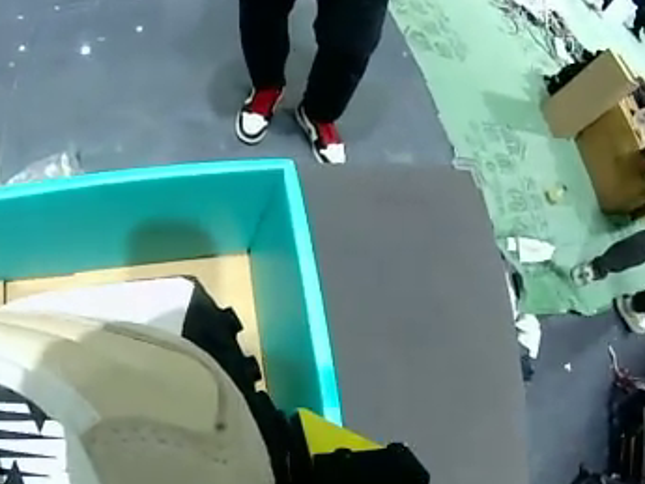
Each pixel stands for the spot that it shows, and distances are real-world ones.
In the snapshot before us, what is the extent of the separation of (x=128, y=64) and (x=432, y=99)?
1.209 metres

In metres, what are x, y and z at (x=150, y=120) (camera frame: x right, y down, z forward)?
(-0.546, -0.407, 1.165)

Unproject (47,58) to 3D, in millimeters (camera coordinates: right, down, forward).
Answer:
(-1006, -734, 1127)

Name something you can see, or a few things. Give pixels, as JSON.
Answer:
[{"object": "shoe", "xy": [14, 447]}]

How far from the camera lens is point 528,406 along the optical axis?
126.6cm

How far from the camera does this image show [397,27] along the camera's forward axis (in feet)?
5.507

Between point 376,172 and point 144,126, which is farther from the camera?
point 144,126

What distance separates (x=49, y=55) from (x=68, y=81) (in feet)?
0.653

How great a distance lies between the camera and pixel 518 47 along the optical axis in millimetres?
1997

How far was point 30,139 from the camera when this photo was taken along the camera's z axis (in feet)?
3.326

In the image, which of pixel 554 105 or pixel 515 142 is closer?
pixel 515 142

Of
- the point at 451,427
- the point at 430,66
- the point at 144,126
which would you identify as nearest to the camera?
the point at 451,427

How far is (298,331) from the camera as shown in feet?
0.663

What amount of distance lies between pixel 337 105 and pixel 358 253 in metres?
0.876

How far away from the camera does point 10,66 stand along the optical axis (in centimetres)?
107.0

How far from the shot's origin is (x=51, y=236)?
20.5 centimetres

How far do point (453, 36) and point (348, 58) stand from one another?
1.232 m

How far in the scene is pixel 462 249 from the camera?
40.7 centimetres
